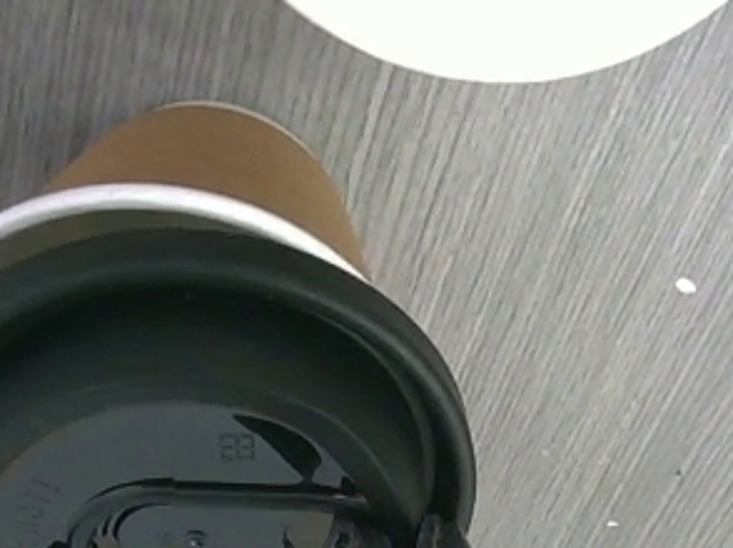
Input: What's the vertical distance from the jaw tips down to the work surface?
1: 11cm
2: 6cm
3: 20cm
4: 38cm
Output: 1
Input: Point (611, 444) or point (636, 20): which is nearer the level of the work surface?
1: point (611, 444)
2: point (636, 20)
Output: 1
